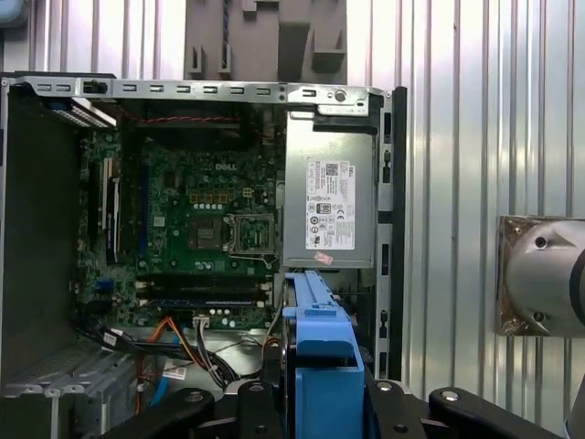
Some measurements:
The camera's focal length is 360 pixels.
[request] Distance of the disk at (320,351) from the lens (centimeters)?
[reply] 11.6 cm
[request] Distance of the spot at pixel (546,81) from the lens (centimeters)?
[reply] 49.2 cm
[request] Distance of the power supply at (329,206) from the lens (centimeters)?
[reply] 31.6 cm
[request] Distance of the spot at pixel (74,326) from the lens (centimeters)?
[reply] 40.6 cm
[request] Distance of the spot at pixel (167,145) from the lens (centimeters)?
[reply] 38.7 cm
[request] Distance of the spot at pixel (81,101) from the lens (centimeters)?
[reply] 31.8 cm
